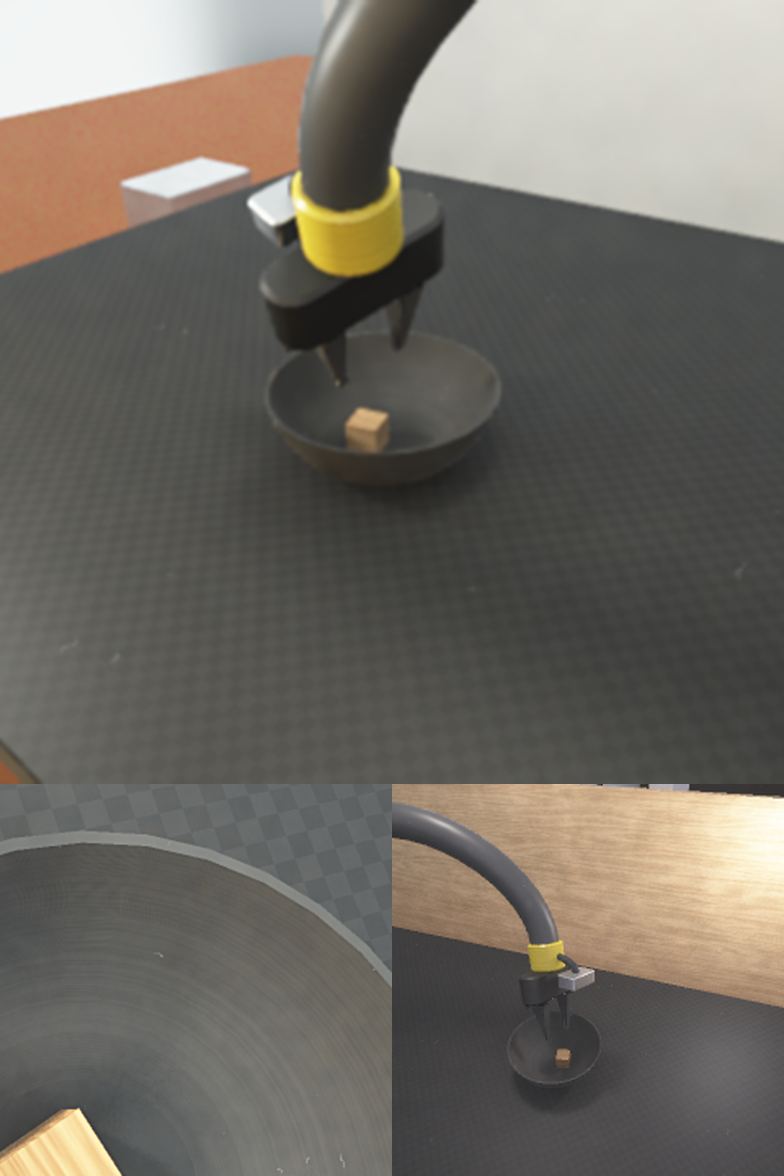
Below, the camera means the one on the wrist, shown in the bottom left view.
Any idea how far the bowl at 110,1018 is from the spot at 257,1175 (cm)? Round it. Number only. 7
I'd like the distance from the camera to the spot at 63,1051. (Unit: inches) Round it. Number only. 8
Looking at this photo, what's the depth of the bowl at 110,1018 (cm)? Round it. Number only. 20
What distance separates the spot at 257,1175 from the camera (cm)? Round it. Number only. 21
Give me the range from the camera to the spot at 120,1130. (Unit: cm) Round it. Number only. 20
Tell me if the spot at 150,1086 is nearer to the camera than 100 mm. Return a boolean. False
